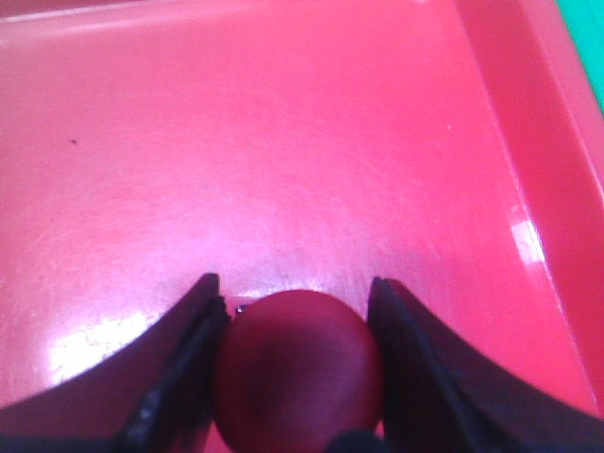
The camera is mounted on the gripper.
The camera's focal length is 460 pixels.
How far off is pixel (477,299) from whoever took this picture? 0.180 m, roughly.
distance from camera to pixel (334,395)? The depth is 0.096 m.
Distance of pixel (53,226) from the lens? Close to 0.168 m.
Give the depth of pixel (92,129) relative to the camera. Around 0.178 m.
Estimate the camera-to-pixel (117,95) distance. The camera is 0.183 m from pixel (117,95).
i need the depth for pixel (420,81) About 0.201 m from the camera.
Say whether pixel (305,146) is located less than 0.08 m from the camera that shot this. nope
